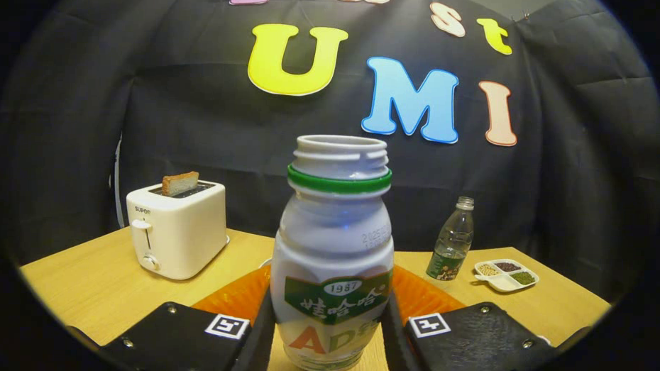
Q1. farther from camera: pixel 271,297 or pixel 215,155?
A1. Pixel 215,155 lies farther out.

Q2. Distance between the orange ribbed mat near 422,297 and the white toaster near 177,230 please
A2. Around 32.5 cm.

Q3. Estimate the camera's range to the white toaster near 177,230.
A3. About 28.2 cm from the camera.

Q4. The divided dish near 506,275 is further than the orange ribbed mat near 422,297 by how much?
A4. Estimated 27.5 cm.

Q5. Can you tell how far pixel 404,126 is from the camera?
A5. It's about 64.3 cm away.

